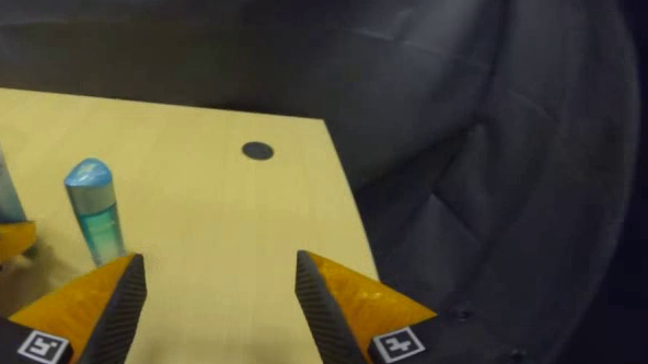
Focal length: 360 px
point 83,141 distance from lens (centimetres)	48
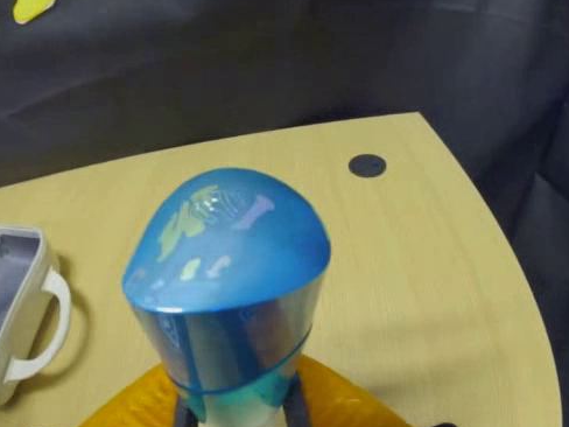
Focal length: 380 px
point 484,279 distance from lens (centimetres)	34
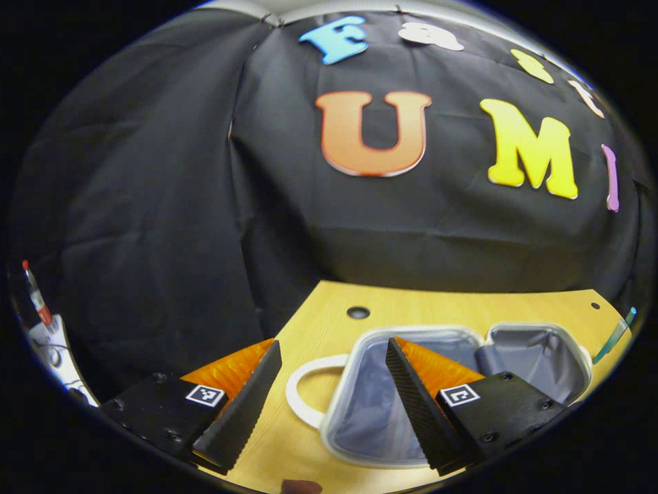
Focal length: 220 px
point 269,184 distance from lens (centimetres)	55
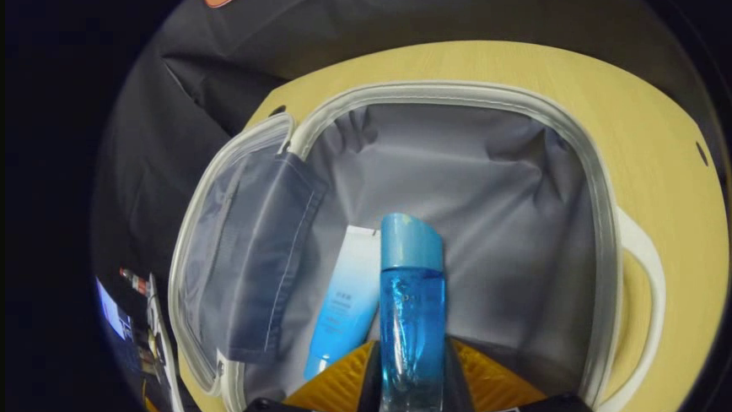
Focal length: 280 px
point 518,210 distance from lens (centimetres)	16
